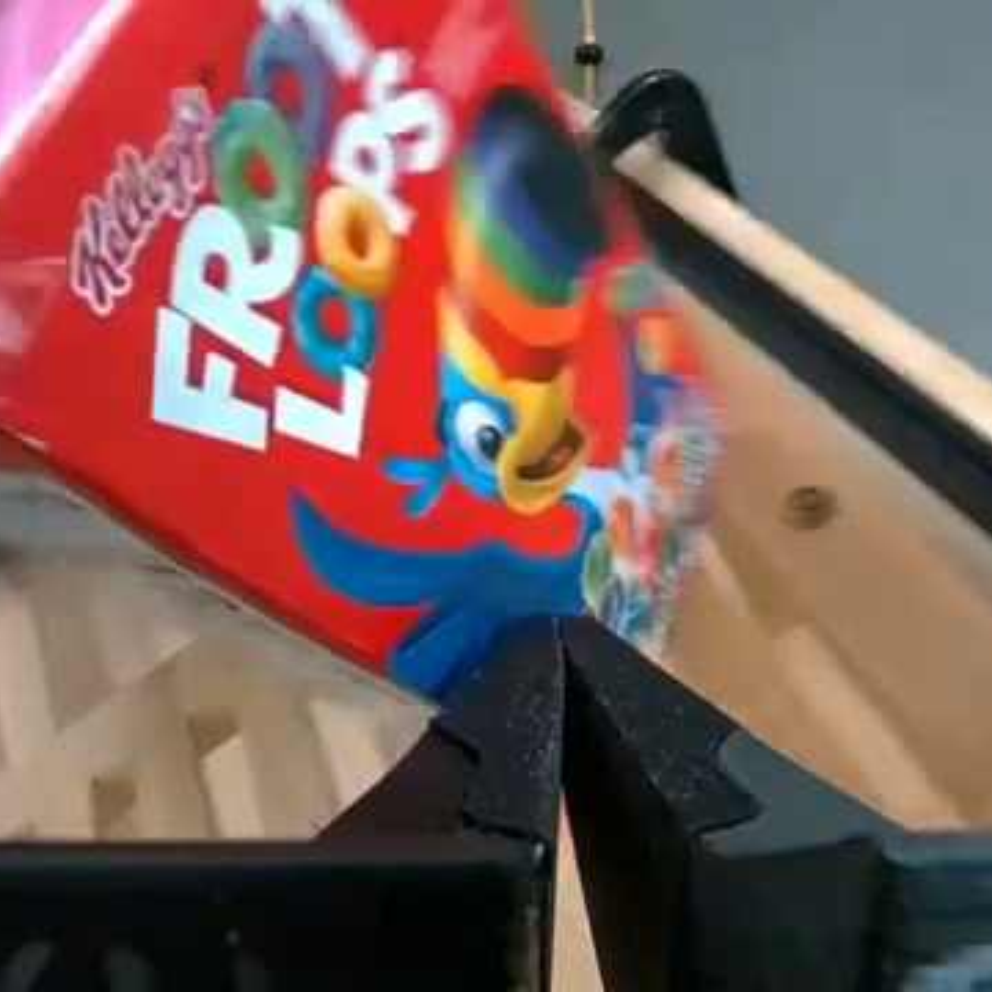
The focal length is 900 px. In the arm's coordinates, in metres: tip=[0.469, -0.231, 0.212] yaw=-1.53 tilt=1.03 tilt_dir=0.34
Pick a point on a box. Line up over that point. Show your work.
Box: at (326, 359)
Going straight down, the gripper lands at: (812, 919)
Error right in the picture ≈ -0.011 m
Error up in the picture ≈ 0.020 m
Picture right, in the arm's axes = (cos(yaw), sin(yaw)) = (cos(-1.53), sin(-1.53)) = (0.041, -0.999)
Picture up, in the arm's axes = (-sin(yaw), cos(yaw)) = (0.999, 0.041)
Move = error right · picture right + error up · picture up = -0.011 · (0.041, -0.999) + 0.020 · (0.999, 0.041) = (0.020, 0.012) m
New position = tip + move = (0.469, -0.231) + (0.020, 0.012) = (0.489, -0.219) m
Distance to move = √(0.020² + 0.012²) = 0.023 m
Lined up before moving (within 0.02 m)? 0.023 ≥ 0.02, so no
